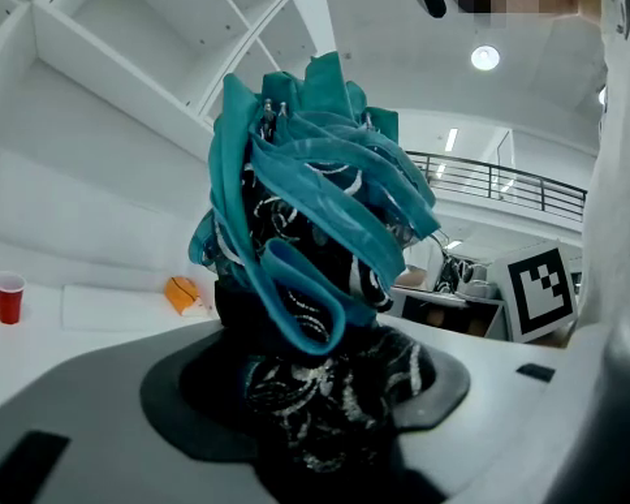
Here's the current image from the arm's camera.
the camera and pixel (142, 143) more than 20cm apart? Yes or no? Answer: Yes
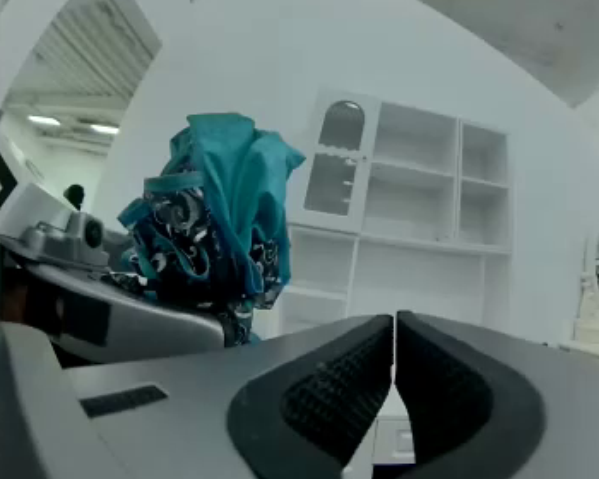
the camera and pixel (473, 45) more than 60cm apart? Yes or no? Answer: Yes
